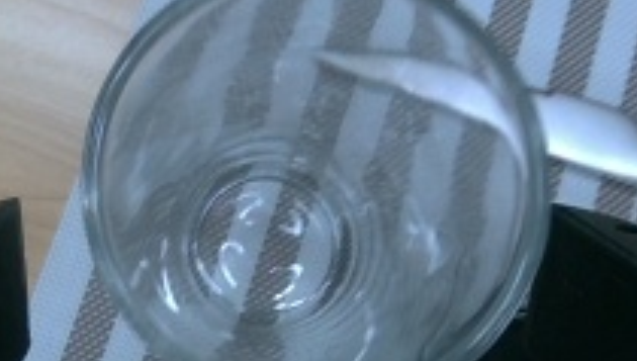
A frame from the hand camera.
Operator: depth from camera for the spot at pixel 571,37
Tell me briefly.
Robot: I'd say 0.222 metres.
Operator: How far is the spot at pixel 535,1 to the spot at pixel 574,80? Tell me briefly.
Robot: About 0.028 metres.
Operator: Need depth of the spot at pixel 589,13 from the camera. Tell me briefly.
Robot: Around 0.224 metres.
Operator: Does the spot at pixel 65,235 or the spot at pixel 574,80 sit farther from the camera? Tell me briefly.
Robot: The spot at pixel 574,80 is deeper.
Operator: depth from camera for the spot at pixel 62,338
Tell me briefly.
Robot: The camera is 0.181 metres from the spot at pixel 62,338.
